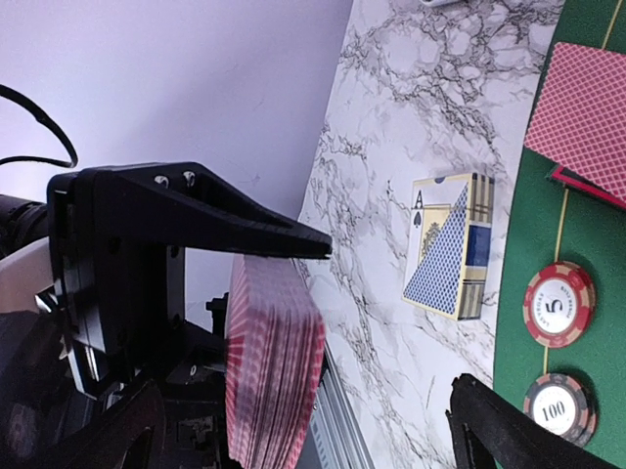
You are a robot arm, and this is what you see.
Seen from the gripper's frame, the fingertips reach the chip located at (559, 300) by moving 5 inches right, 0 inches up and 1 inch forward.
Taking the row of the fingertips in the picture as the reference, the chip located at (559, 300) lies above it.
